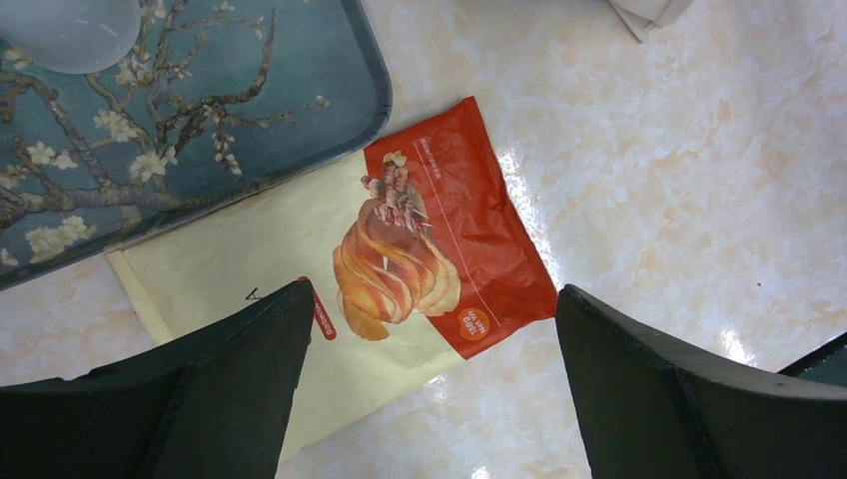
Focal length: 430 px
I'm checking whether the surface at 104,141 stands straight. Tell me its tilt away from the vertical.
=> 88°
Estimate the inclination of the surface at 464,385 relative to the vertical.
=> 90°
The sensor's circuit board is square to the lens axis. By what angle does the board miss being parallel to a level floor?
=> 12°
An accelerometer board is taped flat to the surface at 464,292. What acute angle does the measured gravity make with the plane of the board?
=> 78°
